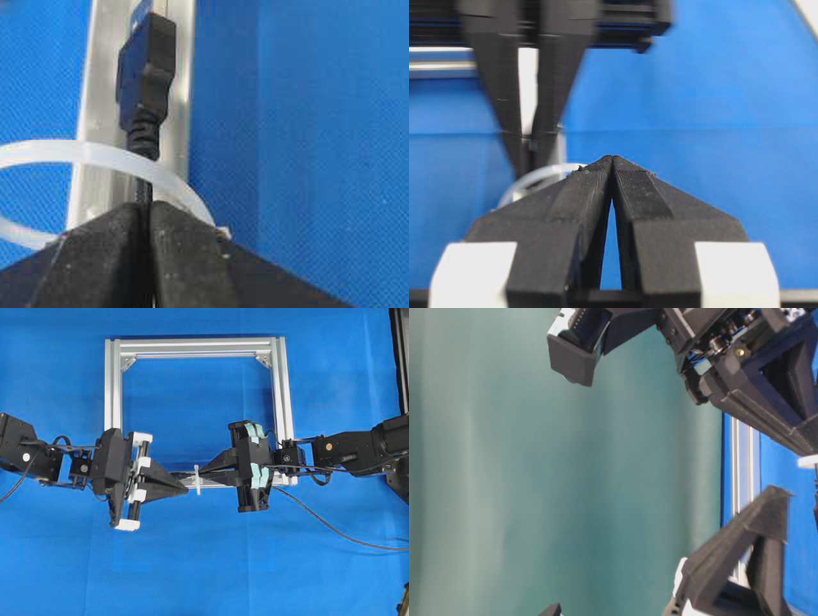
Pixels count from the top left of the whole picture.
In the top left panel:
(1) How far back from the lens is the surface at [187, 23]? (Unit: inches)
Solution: approximately 9.8 inches
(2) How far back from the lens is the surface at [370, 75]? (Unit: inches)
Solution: approximately 10.7 inches
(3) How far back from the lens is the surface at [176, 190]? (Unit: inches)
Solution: approximately 6.9 inches
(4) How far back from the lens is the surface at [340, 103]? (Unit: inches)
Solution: approximately 10.5 inches
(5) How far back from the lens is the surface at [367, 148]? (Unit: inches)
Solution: approximately 10.1 inches
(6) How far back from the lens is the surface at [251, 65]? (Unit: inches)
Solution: approximately 10.6 inches
